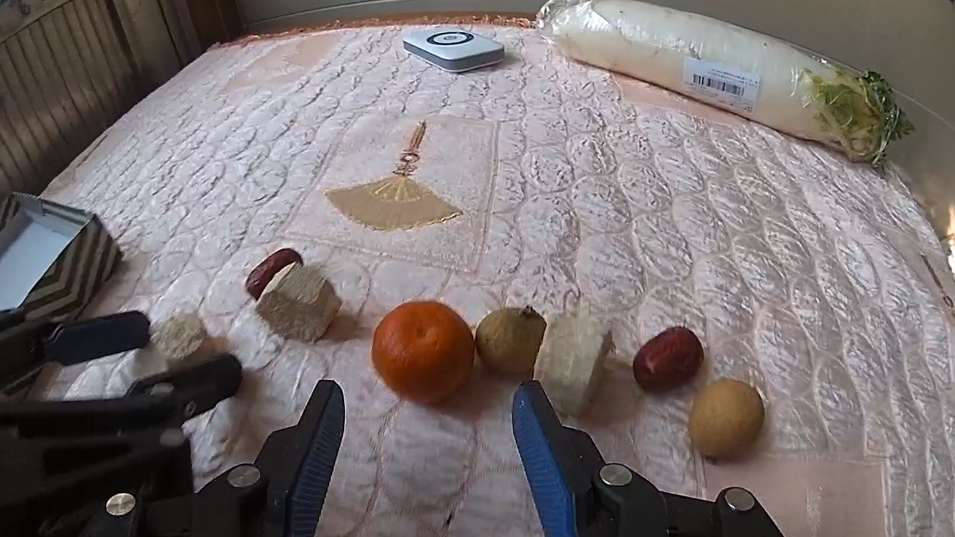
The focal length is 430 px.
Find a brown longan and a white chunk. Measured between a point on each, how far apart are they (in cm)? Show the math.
Brown longan: pixel (508, 339), depth ≈ 13.9 cm
White chunk: pixel (573, 364), depth ≈ 12.2 cm
Difference across the image ≈ 1.8 cm
Depth difference = 13.9 - 12.2 = 1.7 cm
Total distance = √(difference across the image² + depth difference²) = √(1.8² + 1.7²) = 2.5 cm
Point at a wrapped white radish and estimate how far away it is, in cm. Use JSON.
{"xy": [712, 79], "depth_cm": 23.5}
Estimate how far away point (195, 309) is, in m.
0.19
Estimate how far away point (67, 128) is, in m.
0.44
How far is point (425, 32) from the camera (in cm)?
36.4
